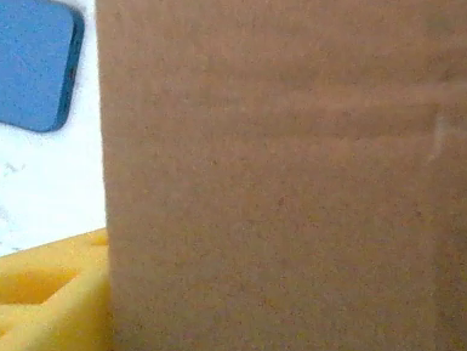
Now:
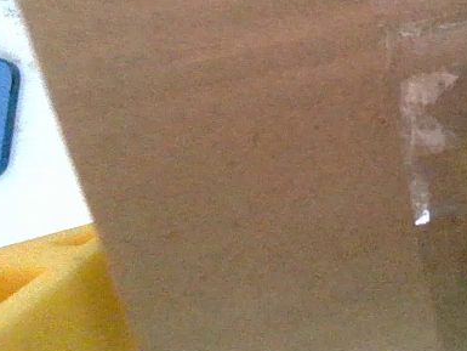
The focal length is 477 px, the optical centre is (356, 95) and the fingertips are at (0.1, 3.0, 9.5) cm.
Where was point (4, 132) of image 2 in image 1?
[62, 85]
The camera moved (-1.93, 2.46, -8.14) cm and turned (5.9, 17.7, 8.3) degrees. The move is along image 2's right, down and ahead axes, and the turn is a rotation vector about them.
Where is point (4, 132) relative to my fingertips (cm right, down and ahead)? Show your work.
In image 1: (62, 85)
Lens distortion: small
With the camera's turn undone = (62, 85) rotated by (-5.9, -17.7, -8.3) degrees = (-197, 208)
Parallax in x = -197 - 4 = -201 px
Pixels from centre = -197 - 356 = -553 px
Depth = (focal length * move right - pixels from centre * move ahead) / parallax = (477 * (-1.93) - (-553) * (-8.14)) / (-201) = (-920.61 - 4501.42) / (-201) = -5422.03 / (-201) = 27.0 cm
Right of the camera ~ -20.2 cm
Down from the camera ~ 2.2 cm
From the fingertips = (right, down, depth) - fingertips = (-20.2, 2.2, 27.0) - (0.1, 3.0, 9.5) = (-20.3, -0.8, 17.5) cm
Is that point where the fingertips would close? no
